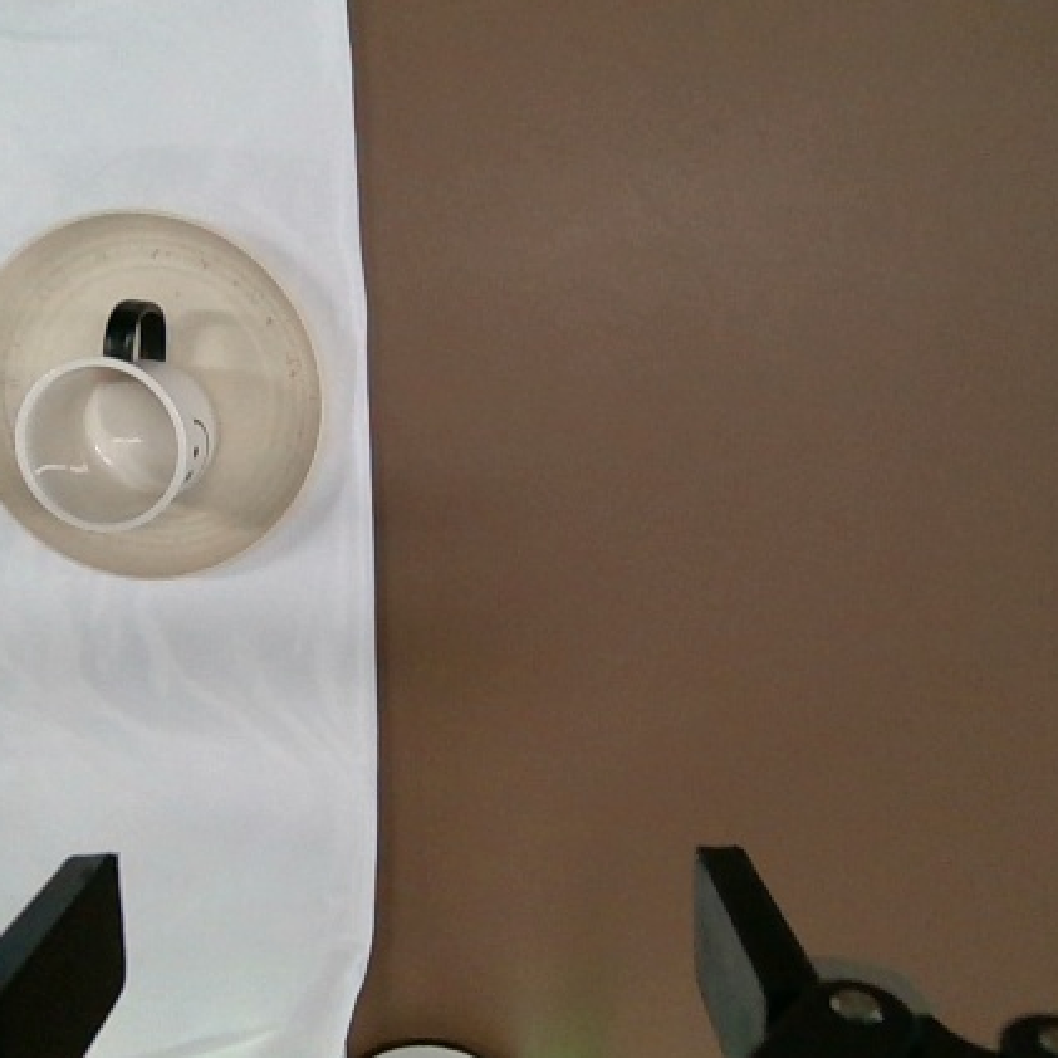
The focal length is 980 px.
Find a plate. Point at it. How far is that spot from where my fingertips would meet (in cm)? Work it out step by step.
Where the fingertips would meet: at (409, 868), depth ≈ 16.4 cm
Plate: at (234, 327), depth ≈ 60.1 cm
Forward = object depth - fingertip depth = 60.1 - 16.4 = 43.7 cm
Right of the fingertips ≈ -13.7 cm
Down from the fingertips ≈ -17.5 cm
Total distance = √(forward² + right² + down²) = √(43.7² + (-13.7)² + (-17.5)²) = 49.0 cm
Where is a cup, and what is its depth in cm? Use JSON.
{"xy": [119, 423], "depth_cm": 61.2}
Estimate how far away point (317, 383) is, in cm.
60.5
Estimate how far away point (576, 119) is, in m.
0.583
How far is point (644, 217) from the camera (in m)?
0.593
